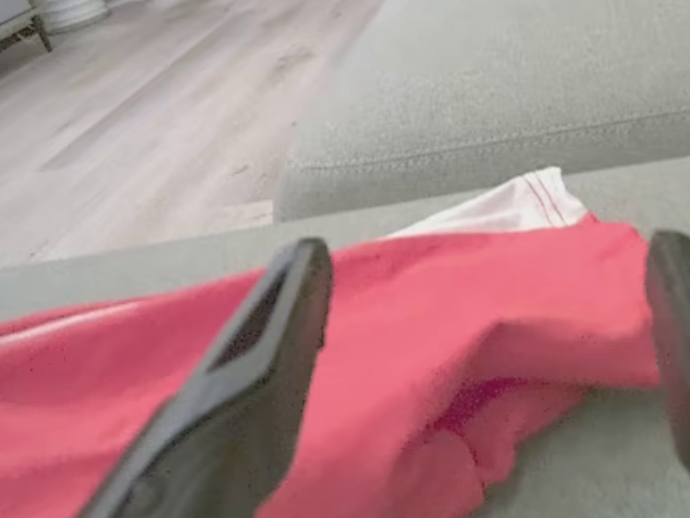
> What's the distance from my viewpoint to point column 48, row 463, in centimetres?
Around 25.4 centimetres
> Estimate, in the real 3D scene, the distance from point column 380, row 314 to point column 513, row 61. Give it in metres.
Around 0.369 metres
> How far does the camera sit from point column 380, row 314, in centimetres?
Around 28.7 centimetres
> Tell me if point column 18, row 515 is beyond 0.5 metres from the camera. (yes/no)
No
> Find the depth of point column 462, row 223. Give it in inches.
Around 13.5 inches
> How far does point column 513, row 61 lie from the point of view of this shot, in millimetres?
Around 590 millimetres
